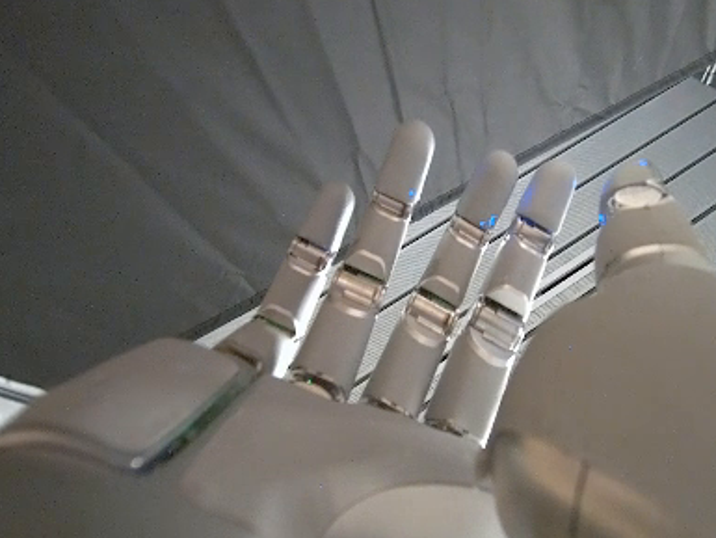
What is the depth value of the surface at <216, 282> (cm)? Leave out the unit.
77.8
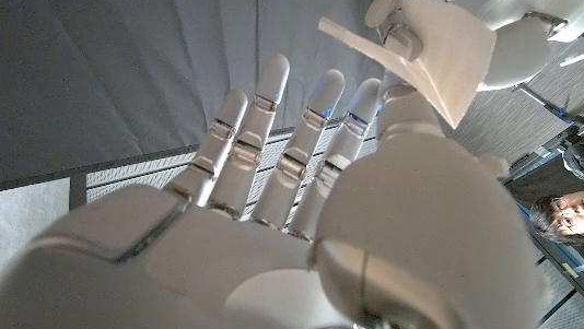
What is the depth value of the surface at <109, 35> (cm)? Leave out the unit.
47.2
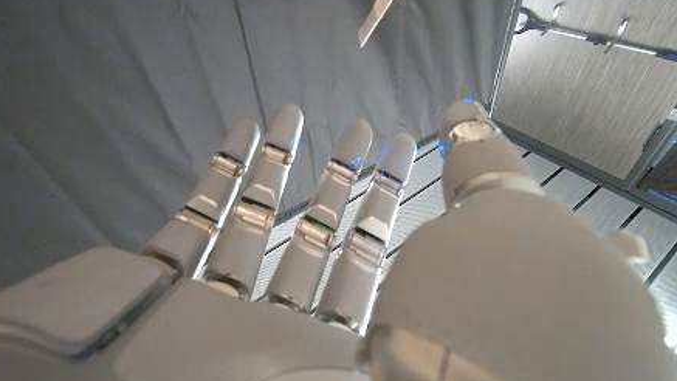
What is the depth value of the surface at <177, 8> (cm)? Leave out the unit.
51.4
